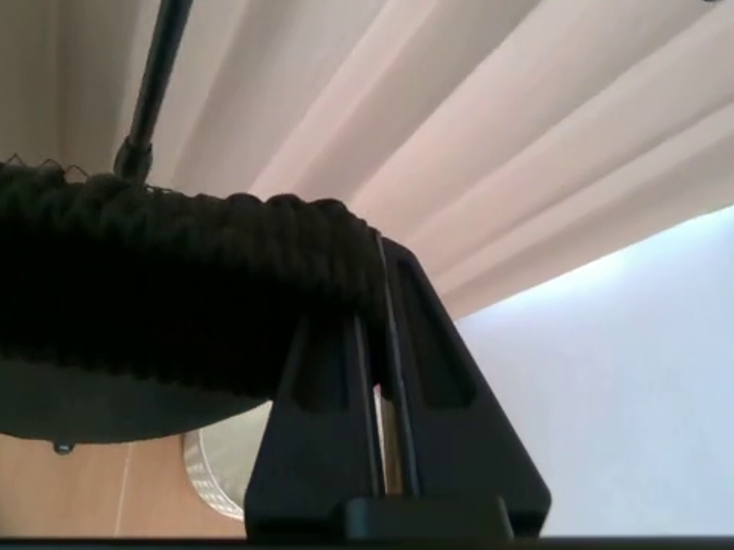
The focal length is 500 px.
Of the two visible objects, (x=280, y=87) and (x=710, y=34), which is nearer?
(x=710, y=34)

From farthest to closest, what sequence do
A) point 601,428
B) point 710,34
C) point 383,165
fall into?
point 601,428
point 383,165
point 710,34

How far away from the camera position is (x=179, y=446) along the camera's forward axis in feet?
3.661

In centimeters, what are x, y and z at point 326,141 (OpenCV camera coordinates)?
(-6.7, -22.2, 82.4)

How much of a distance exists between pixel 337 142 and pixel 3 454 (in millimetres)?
886

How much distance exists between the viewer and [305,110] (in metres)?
0.752

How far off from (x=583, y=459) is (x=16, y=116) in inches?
48.61

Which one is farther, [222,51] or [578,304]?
[578,304]

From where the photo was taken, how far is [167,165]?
3.088 feet

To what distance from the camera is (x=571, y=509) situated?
3.529 ft

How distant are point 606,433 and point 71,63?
1172 mm

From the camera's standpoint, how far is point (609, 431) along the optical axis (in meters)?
1.059

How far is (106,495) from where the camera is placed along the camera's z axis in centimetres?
99.1

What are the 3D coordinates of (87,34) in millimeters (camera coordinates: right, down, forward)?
(-355, -308, 603)

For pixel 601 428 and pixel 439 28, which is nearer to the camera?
pixel 439 28

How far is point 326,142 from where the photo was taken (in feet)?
2.719

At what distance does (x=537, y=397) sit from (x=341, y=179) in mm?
704

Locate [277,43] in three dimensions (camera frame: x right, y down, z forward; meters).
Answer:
(-0.118, -0.306, 0.648)

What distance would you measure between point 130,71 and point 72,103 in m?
0.204

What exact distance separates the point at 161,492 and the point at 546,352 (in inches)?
36.79

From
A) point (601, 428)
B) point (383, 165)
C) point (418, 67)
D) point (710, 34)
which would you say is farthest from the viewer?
point (601, 428)

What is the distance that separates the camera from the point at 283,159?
0.887m

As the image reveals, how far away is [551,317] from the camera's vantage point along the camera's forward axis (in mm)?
1231
